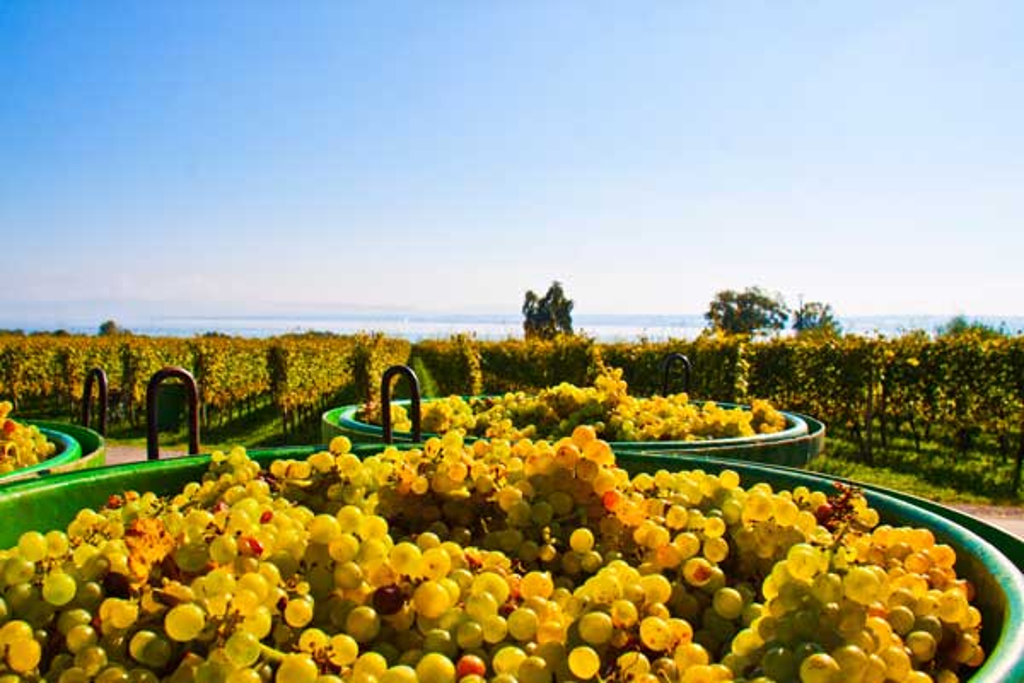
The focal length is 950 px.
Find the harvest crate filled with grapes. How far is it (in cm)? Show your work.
Location: (594, 412)
Edge pixels: (328, 412), (823, 429)
Size in the image = sqrt((823 - 328)^2 + (429 - 412)^2) = 495 px
Real size: about 100.9 cm
Distance from the camera = focal length * real size / size in the image = 950 * 100.9 / 495 = 193.6 cm
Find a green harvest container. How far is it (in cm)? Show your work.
Location: (738, 448)
Edge pixels: (321, 427), (823, 444)
Size in the image = sqrt((823 - 321)^2 + (444 - 427)^2) = 502 px
Real size: about 96.6 cm
Distance from the camera = focal length * real size / size in the image = 950 * 96.6 / 502 = 182.8 cm
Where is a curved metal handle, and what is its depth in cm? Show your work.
Location: (152, 410)
Edge pixels: (159, 458), (176, 367)
Size in the image = sqrt((176 - 159)^2 + (458 - 367)^2) = 93 px
Real size: about 14.7 cm
Distance from the camera = focal length * real size / size in the image = 950 * 14.7 / 93 = 150.2 cm
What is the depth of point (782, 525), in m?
1.251
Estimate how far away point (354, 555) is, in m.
1.191
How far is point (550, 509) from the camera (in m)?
1.261
